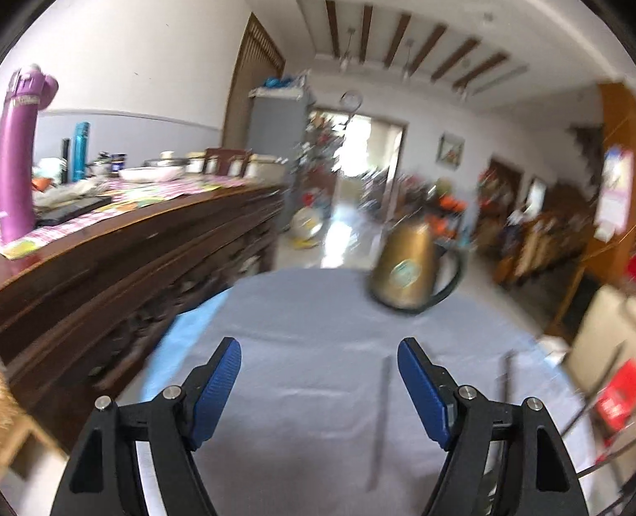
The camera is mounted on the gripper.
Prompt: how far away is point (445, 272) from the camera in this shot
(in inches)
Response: Point (445, 272) lies at roughly 22.9 in from the camera.

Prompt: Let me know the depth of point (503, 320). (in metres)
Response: The z-distance from the camera to point (503, 320) is 0.612 m.

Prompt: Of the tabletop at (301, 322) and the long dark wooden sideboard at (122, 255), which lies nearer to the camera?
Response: Of the two, the tabletop at (301, 322) and the long dark wooden sideboard at (122, 255), the one nearest the camera is the long dark wooden sideboard.

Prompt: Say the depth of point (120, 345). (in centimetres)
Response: Looking through the camera, point (120, 345) is about 24.5 cm away.

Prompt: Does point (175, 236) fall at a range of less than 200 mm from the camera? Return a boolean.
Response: false

